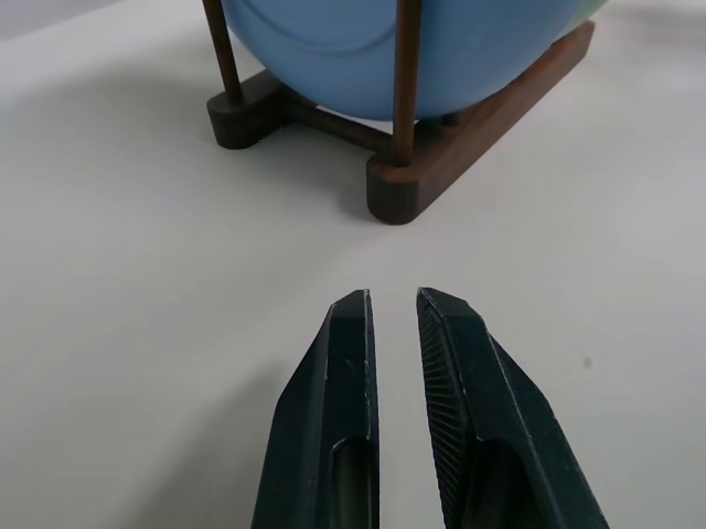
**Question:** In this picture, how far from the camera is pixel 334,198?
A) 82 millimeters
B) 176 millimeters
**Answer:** B

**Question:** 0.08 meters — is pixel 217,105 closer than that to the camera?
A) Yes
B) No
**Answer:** B

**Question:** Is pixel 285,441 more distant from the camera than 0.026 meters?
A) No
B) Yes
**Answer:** B

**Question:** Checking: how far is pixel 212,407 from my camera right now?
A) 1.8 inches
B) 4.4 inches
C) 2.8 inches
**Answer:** B

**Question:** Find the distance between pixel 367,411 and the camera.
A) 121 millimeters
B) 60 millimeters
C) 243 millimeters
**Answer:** B

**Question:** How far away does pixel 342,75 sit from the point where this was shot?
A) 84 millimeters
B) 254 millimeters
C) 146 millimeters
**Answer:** C

